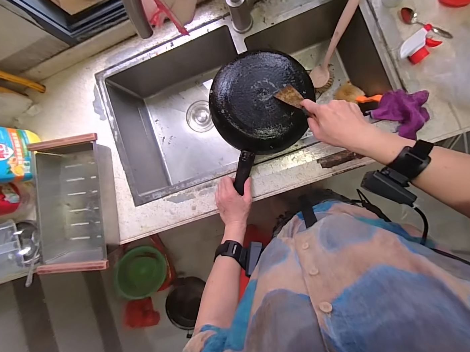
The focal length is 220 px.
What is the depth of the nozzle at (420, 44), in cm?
50.7
